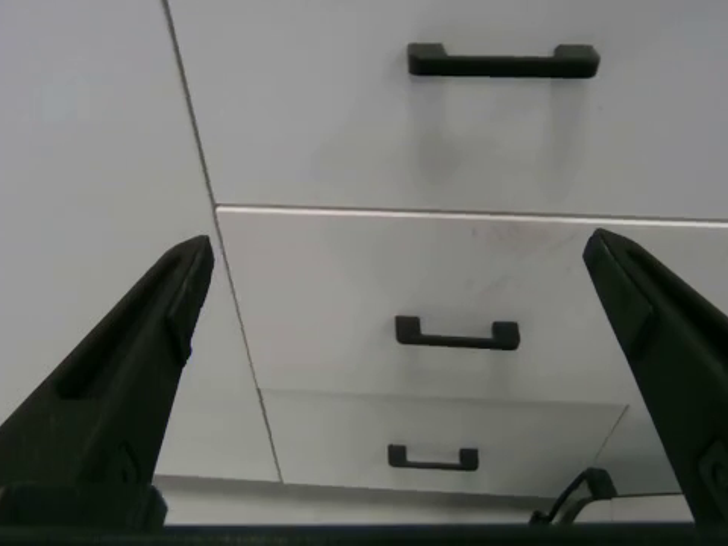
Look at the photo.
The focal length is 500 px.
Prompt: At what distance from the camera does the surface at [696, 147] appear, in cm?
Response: 30.8

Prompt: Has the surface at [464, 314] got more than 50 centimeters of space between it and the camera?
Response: No.

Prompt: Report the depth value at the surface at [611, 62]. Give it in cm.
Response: 27.3

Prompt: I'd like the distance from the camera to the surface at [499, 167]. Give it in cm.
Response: 31.5

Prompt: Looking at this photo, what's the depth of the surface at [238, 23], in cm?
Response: 25.8

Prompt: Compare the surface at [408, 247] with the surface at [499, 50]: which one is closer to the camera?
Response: surface at [499, 50]

